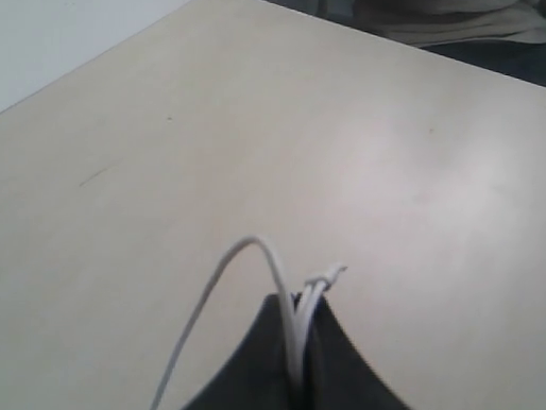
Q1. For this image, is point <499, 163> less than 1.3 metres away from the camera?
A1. Yep

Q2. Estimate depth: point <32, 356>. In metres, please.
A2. Roughly 0.376 metres.

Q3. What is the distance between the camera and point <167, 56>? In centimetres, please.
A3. Roughly 68.1 centimetres.

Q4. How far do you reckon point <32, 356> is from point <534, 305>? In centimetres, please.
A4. About 39.4 centimetres, straight-line.

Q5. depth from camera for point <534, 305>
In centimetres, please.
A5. Somewhere near 44.0 centimetres.

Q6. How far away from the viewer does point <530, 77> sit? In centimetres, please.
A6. Somewhere near 90.9 centimetres.

